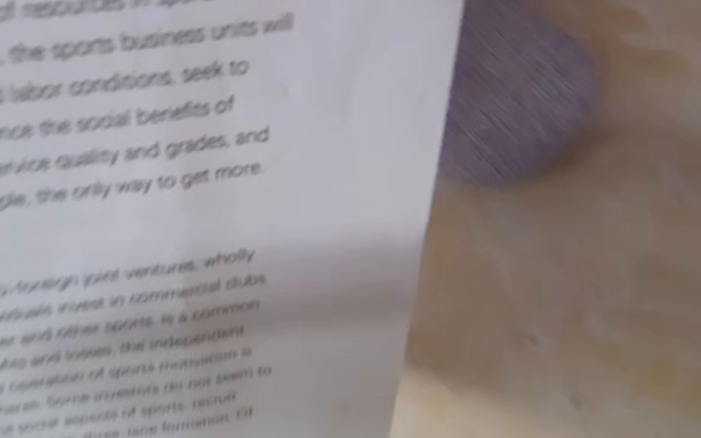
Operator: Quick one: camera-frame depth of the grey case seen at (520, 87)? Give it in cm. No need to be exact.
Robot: 25 centimeters.
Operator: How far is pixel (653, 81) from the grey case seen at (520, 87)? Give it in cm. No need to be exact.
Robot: 5 centimeters.
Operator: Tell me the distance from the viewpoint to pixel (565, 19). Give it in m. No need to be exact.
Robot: 0.29 meters.
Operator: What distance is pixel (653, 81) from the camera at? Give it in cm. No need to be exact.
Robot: 27 centimeters.
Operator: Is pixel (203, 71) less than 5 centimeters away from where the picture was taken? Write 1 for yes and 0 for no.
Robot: 0
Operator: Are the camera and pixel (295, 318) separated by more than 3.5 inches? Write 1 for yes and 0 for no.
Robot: 1
